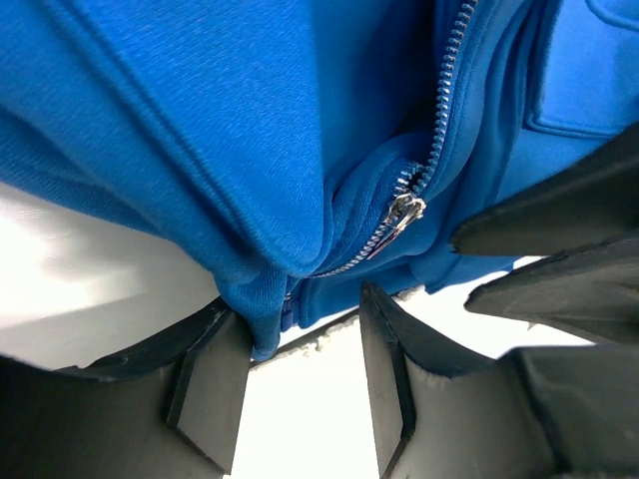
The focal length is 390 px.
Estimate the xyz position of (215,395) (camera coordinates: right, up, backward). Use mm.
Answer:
(-26, -37, -95)

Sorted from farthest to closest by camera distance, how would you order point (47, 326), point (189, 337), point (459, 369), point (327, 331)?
point (327, 331) > point (47, 326) > point (189, 337) > point (459, 369)

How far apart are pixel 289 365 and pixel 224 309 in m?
0.074

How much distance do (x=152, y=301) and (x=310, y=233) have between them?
0.201ft

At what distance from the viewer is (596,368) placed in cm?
3.3

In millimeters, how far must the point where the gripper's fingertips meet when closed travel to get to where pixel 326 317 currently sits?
41

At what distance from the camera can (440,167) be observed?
130 mm

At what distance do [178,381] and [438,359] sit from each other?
0.160 ft

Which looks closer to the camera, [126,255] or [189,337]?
[189,337]

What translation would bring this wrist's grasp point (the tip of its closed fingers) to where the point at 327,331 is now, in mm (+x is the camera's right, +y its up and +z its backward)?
(9, -25, -38)

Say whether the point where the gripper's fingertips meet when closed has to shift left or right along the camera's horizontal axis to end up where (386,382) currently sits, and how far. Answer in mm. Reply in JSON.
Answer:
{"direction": "right", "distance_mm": 21}

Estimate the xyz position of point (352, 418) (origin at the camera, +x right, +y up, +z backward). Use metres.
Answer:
(0.017, -0.098, -0.219)

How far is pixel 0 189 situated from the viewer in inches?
3.76

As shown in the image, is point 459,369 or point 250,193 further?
point 250,193

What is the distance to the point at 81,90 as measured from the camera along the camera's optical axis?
0.069m

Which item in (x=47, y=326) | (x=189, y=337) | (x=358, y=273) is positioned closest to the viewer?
(x=189, y=337)

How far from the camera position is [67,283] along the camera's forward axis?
0.110 metres

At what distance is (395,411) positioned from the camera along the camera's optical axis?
3.07 inches

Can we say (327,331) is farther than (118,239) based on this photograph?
Yes

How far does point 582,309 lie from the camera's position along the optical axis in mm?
125

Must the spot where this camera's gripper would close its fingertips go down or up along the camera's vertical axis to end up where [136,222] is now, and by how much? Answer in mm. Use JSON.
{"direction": "up", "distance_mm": 23}

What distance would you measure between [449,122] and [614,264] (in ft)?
0.204

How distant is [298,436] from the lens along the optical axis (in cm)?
19.2

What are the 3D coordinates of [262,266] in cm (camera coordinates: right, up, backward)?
(-1.7, -0.6, -11.0)

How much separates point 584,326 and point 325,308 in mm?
95

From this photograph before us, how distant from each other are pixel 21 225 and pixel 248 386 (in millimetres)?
102

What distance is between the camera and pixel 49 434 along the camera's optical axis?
0.044 m
